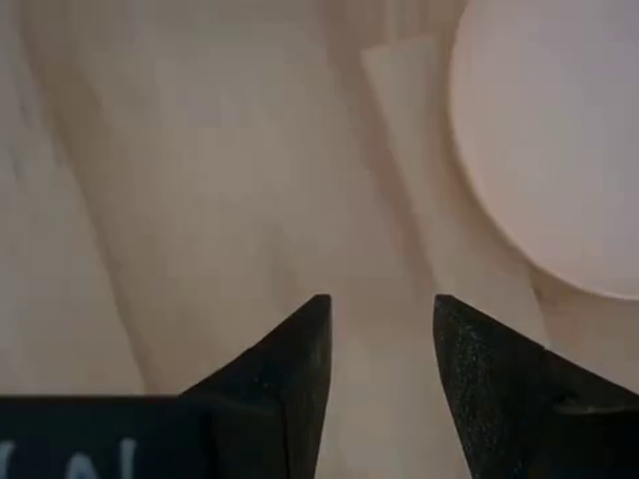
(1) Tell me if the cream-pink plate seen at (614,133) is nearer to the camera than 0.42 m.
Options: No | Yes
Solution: Yes
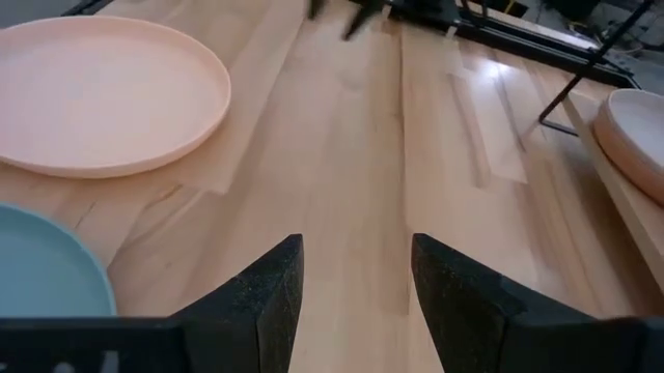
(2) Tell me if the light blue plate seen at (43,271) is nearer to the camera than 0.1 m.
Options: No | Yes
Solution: No
